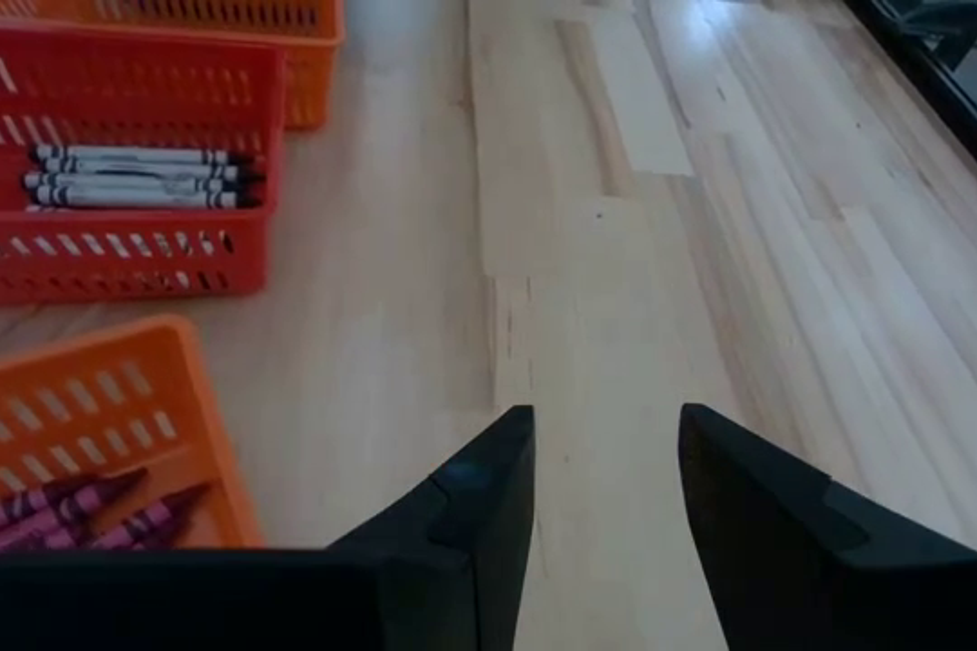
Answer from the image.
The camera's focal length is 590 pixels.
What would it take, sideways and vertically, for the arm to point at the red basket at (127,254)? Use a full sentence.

Move 167 mm left and 5 mm up to align with the red basket.

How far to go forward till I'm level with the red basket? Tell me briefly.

Approximately 117 mm.

